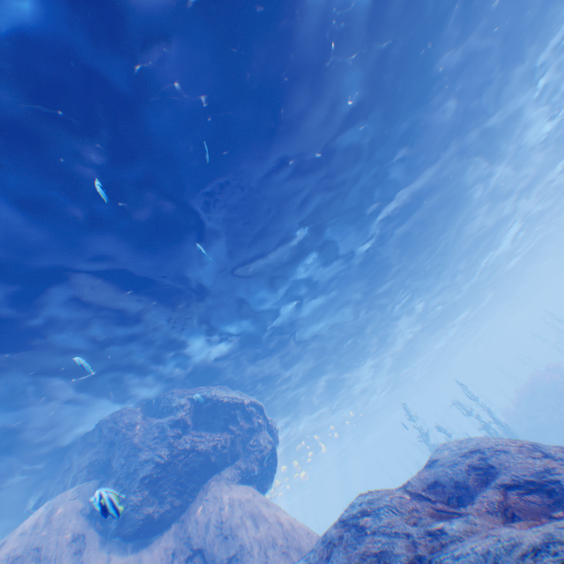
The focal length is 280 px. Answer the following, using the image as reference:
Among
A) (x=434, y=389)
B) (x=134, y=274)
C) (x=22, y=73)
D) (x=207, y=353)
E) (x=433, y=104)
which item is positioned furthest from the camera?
(x=434, y=389)

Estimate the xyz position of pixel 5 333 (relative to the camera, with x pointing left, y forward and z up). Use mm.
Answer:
(7084, 7230, -1322)

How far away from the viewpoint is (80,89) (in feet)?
17.0

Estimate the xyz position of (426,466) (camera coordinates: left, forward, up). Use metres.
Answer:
(-3.45, 6.75, -4.42)

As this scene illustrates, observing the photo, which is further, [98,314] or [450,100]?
[450,100]

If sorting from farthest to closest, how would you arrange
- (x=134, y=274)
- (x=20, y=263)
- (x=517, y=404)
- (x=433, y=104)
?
(x=517, y=404)
(x=433, y=104)
(x=134, y=274)
(x=20, y=263)

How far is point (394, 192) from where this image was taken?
39.1ft

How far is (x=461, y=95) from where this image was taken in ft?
34.0

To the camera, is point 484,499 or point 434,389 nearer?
point 484,499

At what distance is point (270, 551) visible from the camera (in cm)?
770

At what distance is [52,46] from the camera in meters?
4.70

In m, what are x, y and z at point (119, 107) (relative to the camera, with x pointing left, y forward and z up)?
(3.24, 5.62, 3.49)

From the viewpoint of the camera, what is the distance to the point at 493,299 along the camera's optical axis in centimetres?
3634

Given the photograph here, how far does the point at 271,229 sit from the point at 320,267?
12.1 ft

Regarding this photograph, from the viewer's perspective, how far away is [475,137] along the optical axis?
12.4m

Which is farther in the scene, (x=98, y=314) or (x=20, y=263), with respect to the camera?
(x=98, y=314)

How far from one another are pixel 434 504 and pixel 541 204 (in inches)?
1078

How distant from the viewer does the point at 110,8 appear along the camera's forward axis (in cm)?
477

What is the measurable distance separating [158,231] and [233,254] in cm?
258

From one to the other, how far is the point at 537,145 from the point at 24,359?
2522 cm

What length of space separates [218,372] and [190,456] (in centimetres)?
407

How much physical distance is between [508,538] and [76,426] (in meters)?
13.2

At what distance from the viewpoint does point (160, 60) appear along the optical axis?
5.51 meters
